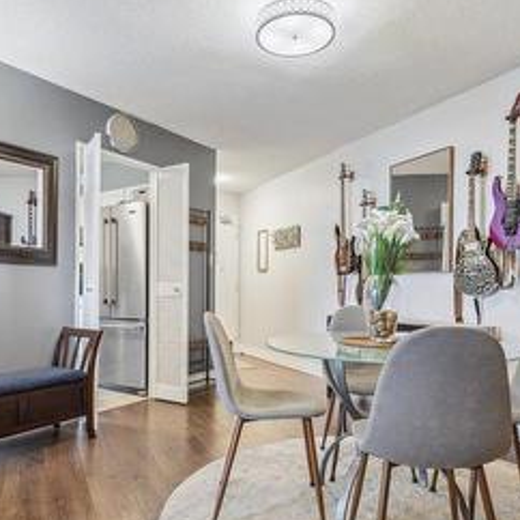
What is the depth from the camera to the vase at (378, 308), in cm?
215.6
